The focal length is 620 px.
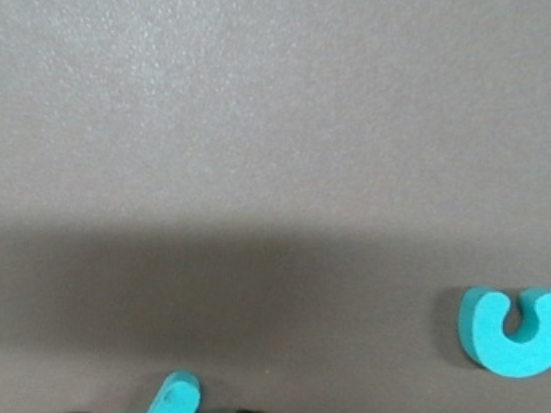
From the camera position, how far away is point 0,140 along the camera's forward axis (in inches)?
5.54

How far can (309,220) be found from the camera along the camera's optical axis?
15.4 cm

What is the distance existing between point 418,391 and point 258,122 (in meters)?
0.079

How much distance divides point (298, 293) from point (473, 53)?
7.2 centimetres

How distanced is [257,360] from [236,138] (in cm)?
5.5

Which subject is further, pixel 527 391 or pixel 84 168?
pixel 527 391

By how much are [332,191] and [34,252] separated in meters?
0.074

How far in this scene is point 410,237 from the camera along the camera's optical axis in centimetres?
15.8

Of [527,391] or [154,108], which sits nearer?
[154,108]

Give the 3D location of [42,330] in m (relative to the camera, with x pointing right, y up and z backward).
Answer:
(-0.057, -0.030, -0.146)

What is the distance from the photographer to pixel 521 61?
15.9 centimetres

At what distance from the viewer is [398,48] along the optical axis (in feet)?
0.505

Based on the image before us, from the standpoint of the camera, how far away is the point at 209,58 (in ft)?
0.482

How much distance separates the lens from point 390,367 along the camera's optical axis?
160 mm

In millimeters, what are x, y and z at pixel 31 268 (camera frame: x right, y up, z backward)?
(-59, -15, -144)

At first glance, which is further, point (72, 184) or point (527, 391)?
point (527, 391)

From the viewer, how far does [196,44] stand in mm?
146

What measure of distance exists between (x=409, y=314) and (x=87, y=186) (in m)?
0.086

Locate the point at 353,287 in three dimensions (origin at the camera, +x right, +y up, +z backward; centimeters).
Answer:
(1.9, -2.0, -15.7)

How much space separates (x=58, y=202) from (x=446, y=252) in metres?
0.096

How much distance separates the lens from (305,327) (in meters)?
0.156
